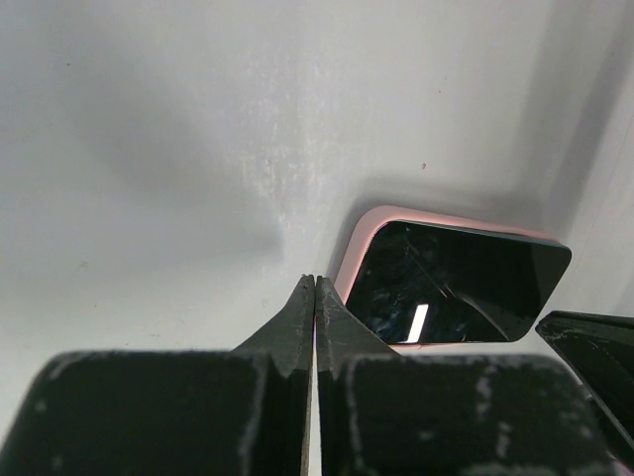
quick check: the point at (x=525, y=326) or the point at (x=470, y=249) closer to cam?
The point at (x=470, y=249).
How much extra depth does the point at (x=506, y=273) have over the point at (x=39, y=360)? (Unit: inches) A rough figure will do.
Approx. 3 inches.
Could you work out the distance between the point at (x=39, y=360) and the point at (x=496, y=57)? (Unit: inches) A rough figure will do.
Approx. 9 inches.
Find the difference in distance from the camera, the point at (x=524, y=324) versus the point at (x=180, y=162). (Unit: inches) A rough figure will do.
Approx. 5 inches.
